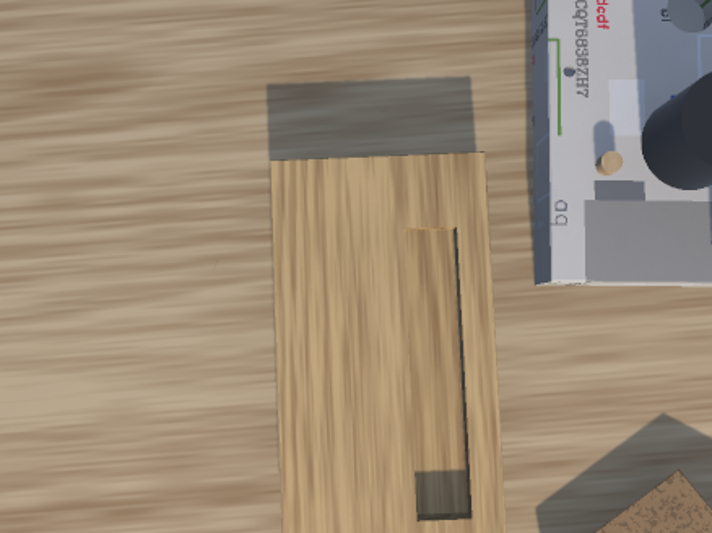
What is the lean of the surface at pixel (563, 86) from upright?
90 degrees
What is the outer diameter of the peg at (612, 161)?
0.7cm
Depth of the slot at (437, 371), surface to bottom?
1.0cm
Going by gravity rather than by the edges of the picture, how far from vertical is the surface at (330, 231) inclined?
90 degrees
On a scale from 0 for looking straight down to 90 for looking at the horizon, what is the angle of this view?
3 degrees
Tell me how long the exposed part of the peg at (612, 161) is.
0.7cm
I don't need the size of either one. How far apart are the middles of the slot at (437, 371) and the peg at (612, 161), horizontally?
9.0cm
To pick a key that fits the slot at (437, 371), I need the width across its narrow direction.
1.9cm
